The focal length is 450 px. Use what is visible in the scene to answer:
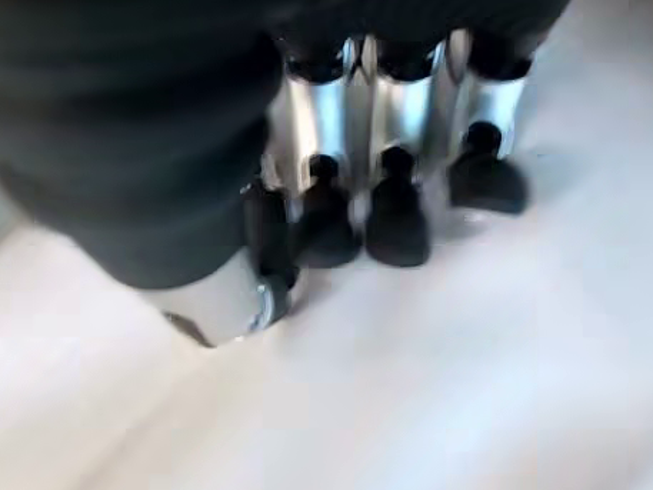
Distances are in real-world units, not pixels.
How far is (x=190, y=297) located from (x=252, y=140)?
0.05 meters

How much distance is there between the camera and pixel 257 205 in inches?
5.89

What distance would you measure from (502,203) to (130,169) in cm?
19.0

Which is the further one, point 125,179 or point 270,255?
point 270,255

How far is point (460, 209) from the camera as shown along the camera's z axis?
219 mm

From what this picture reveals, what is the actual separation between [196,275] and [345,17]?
5.8 centimetres

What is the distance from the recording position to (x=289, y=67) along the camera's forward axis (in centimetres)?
12.4

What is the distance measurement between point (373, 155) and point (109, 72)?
123 mm

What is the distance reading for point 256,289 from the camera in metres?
0.13

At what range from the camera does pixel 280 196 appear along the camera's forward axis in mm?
154

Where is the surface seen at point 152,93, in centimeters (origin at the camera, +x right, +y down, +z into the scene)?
(-2.1, -1.8, 5.5)

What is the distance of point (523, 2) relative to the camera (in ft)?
0.24

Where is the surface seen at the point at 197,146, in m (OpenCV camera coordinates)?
(-0.018, -0.014, 0.064)

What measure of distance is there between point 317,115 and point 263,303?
0.195ft

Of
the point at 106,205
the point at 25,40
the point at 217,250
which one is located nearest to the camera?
the point at 25,40

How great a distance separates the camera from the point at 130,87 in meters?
0.05

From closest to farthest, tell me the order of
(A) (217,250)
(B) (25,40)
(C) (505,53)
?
(B) (25,40)
(A) (217,250)
(C) (505,53)

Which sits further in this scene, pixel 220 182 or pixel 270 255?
pixel 270 255

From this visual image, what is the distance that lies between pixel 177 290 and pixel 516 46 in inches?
3.93

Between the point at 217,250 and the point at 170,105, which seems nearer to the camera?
the point at 170,105

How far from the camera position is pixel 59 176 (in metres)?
0.06

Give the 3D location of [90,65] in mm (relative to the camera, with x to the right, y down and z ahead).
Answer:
(-26, -20, 50)

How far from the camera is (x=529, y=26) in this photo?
0.256 ft
